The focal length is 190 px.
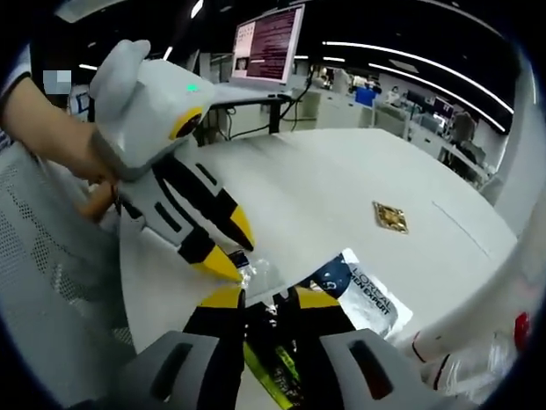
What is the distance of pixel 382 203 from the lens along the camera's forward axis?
0.982 feet

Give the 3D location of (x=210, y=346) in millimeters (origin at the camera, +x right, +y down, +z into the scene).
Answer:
(-23, 52, 52)

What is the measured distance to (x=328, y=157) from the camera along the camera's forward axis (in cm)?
42.9

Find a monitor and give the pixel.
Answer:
[269,44]

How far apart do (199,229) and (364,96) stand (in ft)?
9.166

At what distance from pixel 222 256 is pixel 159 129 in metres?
0.110

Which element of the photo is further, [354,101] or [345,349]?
[354,101]

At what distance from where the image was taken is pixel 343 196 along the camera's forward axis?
303mm

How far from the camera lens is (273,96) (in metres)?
0.360

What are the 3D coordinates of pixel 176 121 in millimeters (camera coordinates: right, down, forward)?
(-54, -47, 87)

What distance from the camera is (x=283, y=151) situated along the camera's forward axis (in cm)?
42.6

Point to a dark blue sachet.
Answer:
(360,293)

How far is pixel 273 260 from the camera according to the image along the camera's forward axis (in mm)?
196

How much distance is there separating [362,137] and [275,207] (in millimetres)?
569

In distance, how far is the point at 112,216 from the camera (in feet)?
0.699

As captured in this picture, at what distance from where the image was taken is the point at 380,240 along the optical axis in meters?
0.228

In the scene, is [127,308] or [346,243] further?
[346,243]

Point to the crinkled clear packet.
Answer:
(258, 276)

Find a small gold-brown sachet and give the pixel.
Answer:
(389,217)

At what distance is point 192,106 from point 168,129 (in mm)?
19

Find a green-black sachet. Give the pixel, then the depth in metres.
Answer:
(272,352), 0.117 metres

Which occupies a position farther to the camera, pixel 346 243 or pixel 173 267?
pixel 346 243
